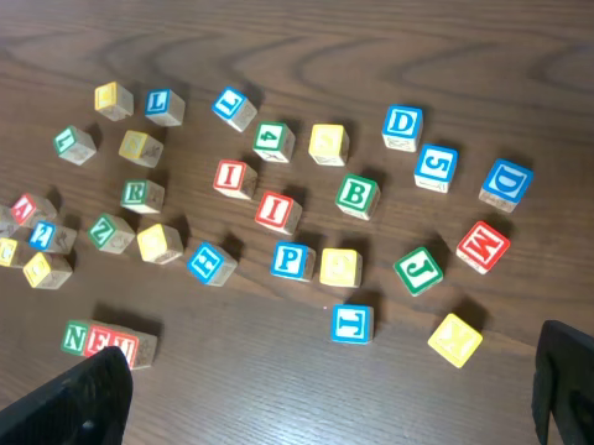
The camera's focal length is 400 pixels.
The gripper must shift which way to line up with the yellow cube near x=456, y=340, left or right?
right

The yellow cube near x=456, y=340 — how far ahead of the fingertips along the approach axis? In cm, please. Just the number.
17.0

lateral offset of the block near x=484, y=246 from the gripper fingers? In cm, please.
right 12.8

